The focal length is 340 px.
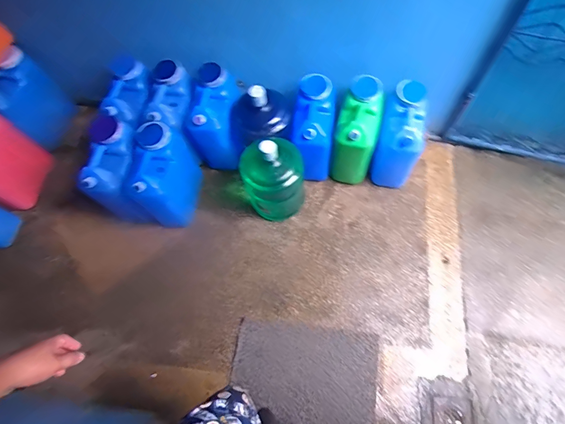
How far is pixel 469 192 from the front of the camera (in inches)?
64.72

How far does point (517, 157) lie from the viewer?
66.06 inches

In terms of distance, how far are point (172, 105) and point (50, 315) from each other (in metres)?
1.15

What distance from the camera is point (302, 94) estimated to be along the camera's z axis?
1.49 meters

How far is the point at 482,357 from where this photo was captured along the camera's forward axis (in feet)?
4.51

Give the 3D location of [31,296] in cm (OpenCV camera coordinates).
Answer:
(-118.4, 40.4, 175.5)

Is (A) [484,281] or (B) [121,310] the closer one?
(A) [484,281]

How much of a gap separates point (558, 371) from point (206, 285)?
1.56 metres

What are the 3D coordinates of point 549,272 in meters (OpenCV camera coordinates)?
(1.226, 0.277, 1.464)

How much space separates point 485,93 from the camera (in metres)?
1.43

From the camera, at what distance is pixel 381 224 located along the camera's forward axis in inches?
64.33

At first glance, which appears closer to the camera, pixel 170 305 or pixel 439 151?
pixel 170 305

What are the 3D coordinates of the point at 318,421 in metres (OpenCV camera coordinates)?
(0.147, 0.819, 1.339)

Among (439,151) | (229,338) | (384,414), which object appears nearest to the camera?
(384,414)

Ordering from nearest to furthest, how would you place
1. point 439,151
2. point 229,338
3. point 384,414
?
point 384,414 < point 229,338 < point 439,151

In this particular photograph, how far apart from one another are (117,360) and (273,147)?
1.09 meters

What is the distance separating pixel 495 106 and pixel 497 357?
1099 millimetres

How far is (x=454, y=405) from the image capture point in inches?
51.97

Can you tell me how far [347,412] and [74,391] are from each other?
109.9cm

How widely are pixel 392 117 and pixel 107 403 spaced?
1.67 meters

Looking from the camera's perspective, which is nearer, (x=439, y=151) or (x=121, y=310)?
(x=121, y=310)

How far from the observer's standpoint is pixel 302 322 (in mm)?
1500

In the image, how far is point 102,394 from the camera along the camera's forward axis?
1.46m
